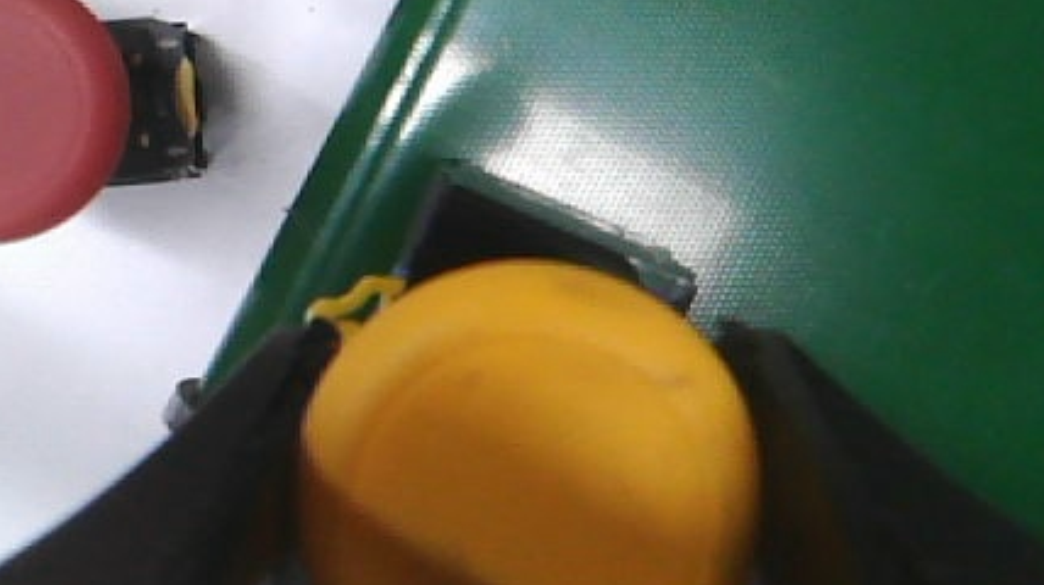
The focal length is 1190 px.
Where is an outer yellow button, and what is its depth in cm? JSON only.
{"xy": [532, 457], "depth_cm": 9.9}
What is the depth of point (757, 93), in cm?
17.6
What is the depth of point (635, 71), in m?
0.175
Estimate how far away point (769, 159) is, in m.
0.177
